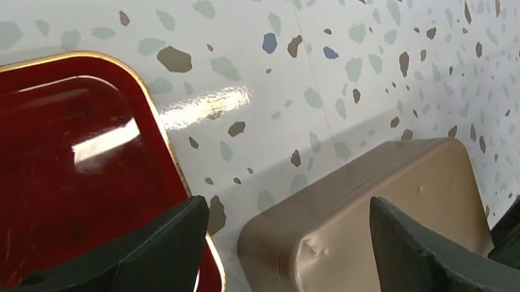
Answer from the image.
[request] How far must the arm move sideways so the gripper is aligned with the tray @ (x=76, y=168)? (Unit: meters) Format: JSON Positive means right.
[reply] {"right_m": -0.115}
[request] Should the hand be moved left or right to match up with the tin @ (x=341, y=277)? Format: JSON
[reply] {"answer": "right"}
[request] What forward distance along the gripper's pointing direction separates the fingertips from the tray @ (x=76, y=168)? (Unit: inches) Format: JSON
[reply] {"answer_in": 1.6}
